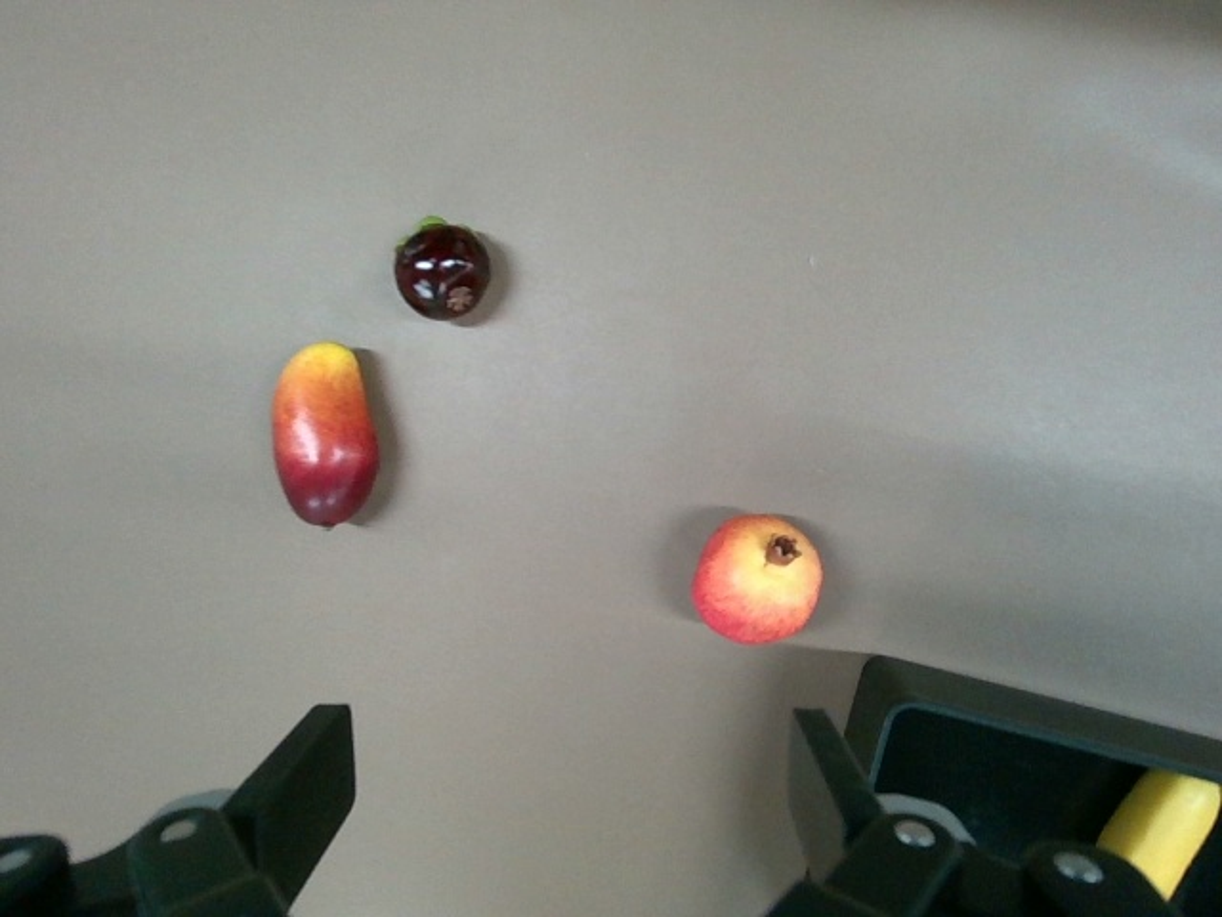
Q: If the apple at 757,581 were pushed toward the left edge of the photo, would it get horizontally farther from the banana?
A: yes
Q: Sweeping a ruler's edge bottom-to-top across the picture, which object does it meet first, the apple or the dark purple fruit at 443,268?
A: the apple
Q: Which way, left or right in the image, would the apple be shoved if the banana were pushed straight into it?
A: left
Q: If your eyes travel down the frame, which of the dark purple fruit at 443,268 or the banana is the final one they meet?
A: the banana
